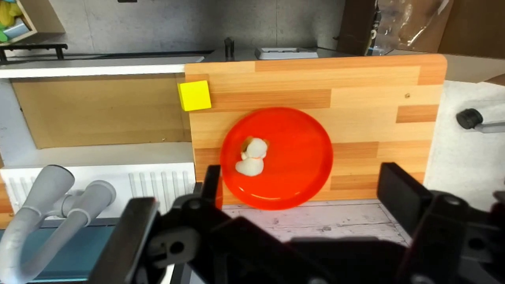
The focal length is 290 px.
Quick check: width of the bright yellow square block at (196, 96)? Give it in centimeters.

about 4.3 centimeters

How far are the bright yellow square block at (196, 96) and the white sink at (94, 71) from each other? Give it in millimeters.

about 171 millimeters

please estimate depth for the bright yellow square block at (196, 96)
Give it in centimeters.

about 42.4 centimeters

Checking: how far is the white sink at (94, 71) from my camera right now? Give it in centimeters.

about 45.1 centimeters

